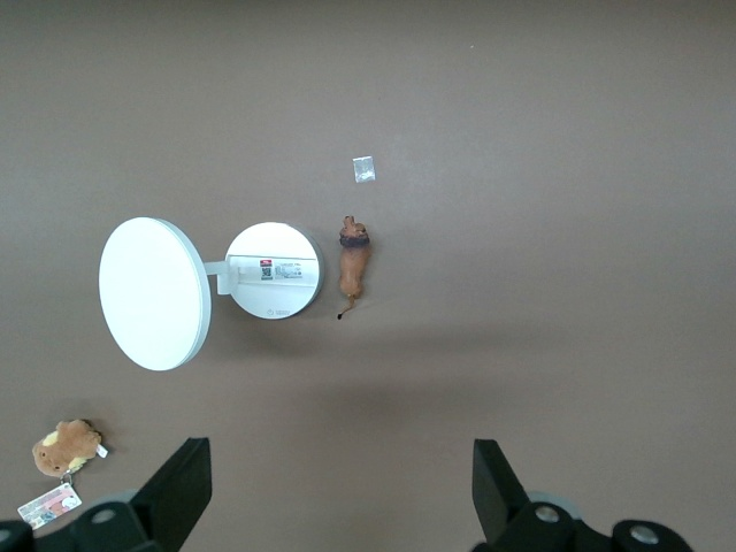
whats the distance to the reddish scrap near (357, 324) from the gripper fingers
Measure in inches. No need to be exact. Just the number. not in the image
